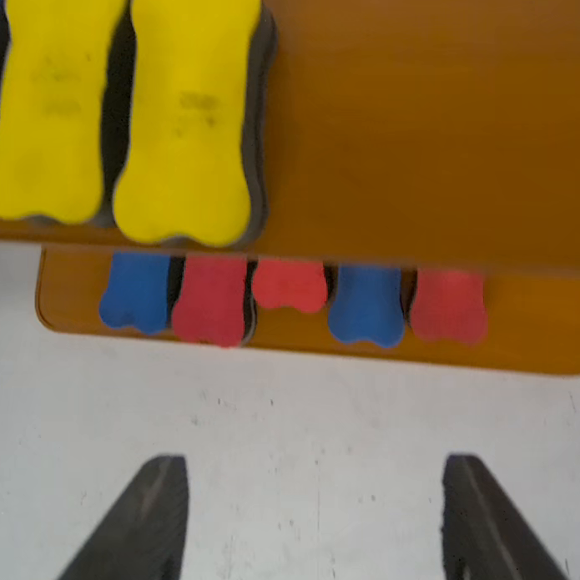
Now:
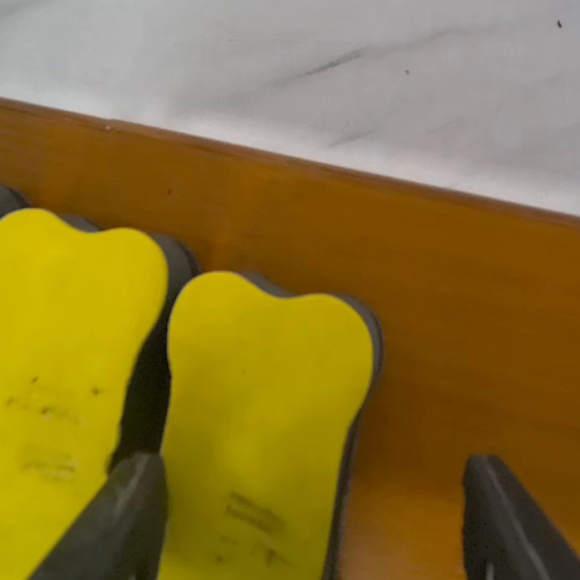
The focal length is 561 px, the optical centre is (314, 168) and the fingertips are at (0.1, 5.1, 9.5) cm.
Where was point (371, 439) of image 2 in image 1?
[281, 92]
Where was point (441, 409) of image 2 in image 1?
[320, 61]
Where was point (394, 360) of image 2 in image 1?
[285, 38]
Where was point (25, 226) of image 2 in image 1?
out of view
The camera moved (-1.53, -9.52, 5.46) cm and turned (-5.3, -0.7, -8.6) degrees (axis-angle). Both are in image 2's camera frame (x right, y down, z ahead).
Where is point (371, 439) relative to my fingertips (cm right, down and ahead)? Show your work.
In image 1: (281, 92)
Lens distortion: small
With the camera's turn undone = (281, 92) rotated by (5.3, 0.7, 8.6) degrees = (303, 35)
Shift in y = 35 - 439 = -404 px
Pixels from centre = 35 - 168 = -133 px
Depth = (focal length · move down - pixels from centre · move ahead) / shift = (561 · (-9.52) - (-133) · 5.46) / (-404) = (-5340.72 - (-726.18)) / (-404) = -4614.54 / (-404) = 11.4 cm
Right of the camera ≈ 1.2 cm
Down from the camera ≈ 5.1 cm
From the fingertips = (right, down, depth) - fingertips = (1.2, 5.1, 11.4) - (0.1, 5.1, 9.5) = (1.1, 0.0, 1.9) cm
If I closed now, would that point be between the fingertips? no
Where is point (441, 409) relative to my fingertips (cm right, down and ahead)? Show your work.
In image 1: (320, 61)
Lens distortion: small
With the camera's turn undone = (320, 61) rotated by (5.3, 0.7, 8.6) degrees = (347, 9)
Shift in y = 9 - 409 = -400 px
Pixels from centre = 9 - 168 = -159 px
Depth = (focal length · move down - pixels from centre · move ahead) / shift = (561 · (-9.52) - (-159) · 5.46) / (-400) = (-5340.72 - (-868.14)) / (-400) = -4472.58 / (-400) = 11.2 cm
Right of the camera ≈ 2.6 cm
Down from the camera ≈ 4.5 cm
From the fingertips = (right, down, depth) - fingertips = (2.6, 4.5, 11.2) - (0.1, 5.1, 9.5) = (2.5, -0.6, 1.7) cm
If I closed now, would that point be between the fingertips? no
